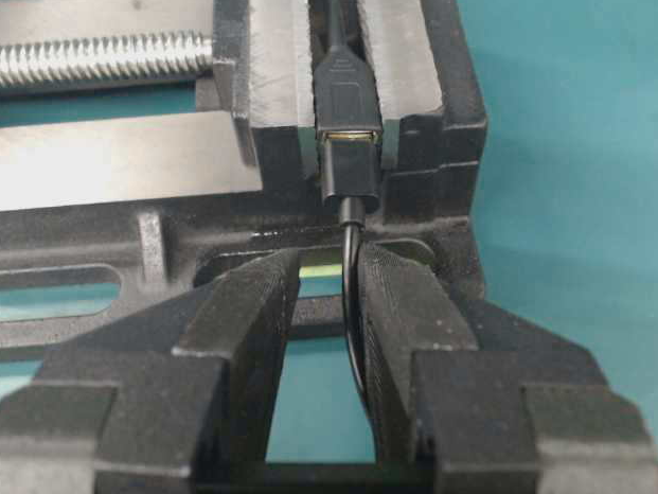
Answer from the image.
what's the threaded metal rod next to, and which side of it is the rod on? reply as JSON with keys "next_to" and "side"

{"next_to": "the vise jaws", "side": "left"}

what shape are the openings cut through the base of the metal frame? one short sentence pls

They're long slots with rounded ends.

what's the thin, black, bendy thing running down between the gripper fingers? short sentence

It's a cable.

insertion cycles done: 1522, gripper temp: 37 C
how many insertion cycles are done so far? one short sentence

1522 insertion cycles are done so far.

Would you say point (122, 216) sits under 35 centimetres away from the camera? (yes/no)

yes

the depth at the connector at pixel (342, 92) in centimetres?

20.0

